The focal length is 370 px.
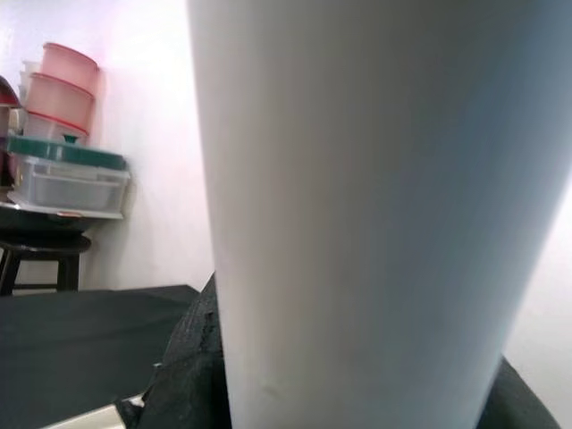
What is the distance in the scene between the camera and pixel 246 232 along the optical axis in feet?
0.164

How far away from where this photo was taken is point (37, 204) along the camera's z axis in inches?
37.87

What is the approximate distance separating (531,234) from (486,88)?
0.025m

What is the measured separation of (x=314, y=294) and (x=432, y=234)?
0.017m

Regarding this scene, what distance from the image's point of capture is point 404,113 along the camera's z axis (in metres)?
0.039

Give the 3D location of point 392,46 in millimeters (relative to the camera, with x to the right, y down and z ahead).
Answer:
(11, -17, 37)

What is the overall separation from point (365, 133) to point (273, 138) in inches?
0.43

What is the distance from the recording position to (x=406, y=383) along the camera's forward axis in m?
0.051

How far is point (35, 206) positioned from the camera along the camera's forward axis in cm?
95.9

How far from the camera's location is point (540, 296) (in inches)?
20.04

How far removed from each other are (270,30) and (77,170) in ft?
3.684

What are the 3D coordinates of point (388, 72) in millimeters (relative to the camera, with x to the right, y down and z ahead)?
(10, -15, 38)

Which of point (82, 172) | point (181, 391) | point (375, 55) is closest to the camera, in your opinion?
point (375, 55)

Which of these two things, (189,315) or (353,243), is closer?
(353,243)

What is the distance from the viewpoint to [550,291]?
50.2cm

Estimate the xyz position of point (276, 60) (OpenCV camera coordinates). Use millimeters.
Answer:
(-2, -18, 41)

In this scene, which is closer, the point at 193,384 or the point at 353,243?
the point at 353,243

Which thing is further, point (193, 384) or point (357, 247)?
point (193, 384)

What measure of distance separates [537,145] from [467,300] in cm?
2.1

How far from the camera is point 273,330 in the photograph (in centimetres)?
5.2

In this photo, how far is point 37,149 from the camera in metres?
0.934

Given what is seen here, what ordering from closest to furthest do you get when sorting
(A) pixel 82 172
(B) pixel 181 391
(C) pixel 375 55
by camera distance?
(C) pixel 375 55, (B) pixel 181 391, (A) pixel 82 172
